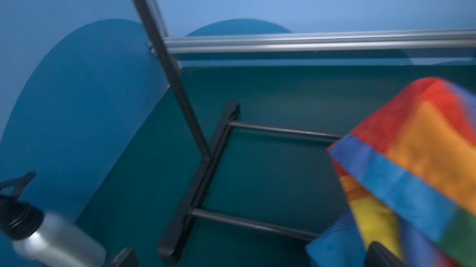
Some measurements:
Measured left/right from the fingertips, the round metal bottle at <57, 241> sits 21.8 centimetres to the left.
The round metal bottle at <57, 241> lies ahead of the gripper tips, along the gripper axis, by 11.0 centimetres.
